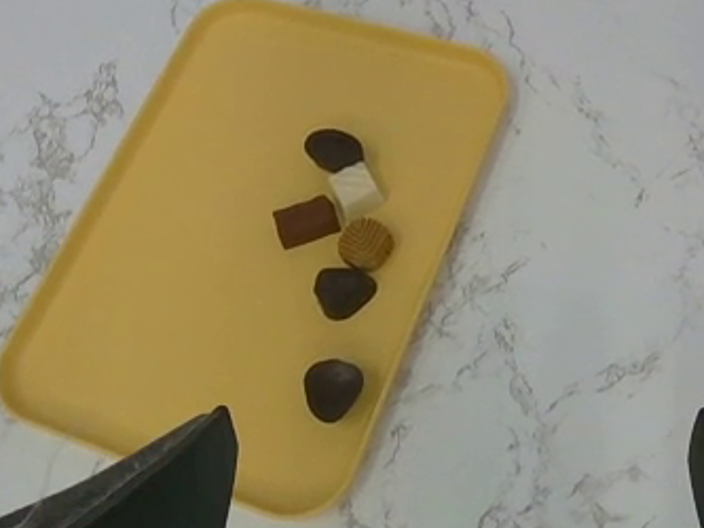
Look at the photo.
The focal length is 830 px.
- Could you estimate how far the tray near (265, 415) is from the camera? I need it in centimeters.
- Close to 45.6 centimeters.
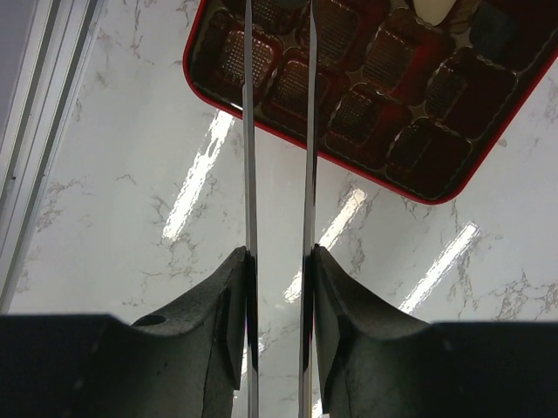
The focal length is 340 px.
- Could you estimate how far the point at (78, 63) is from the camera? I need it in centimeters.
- Close to 23.6 centimeters.
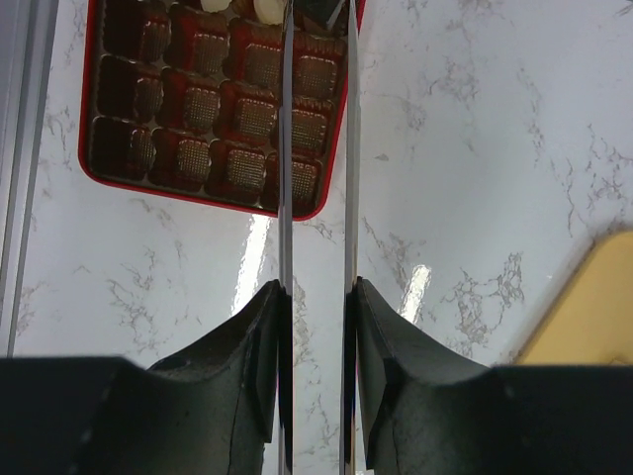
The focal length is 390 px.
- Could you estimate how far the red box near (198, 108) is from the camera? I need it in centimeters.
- Close to 29.9 centimeters.
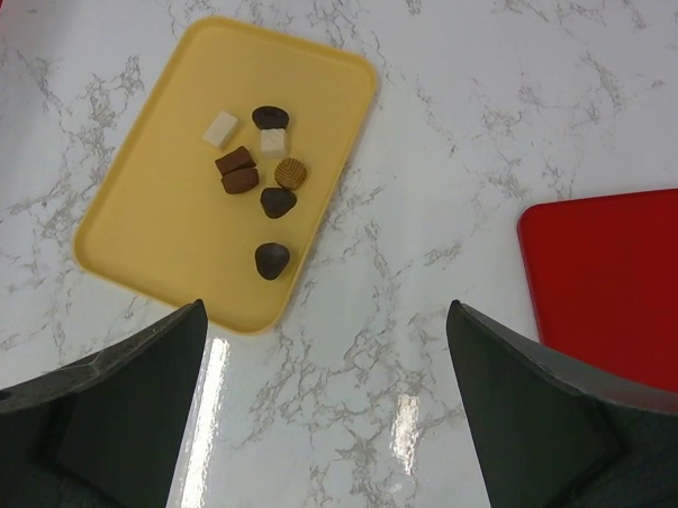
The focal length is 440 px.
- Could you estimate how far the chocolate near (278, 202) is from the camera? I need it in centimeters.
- Close to 41.2 centimeters.
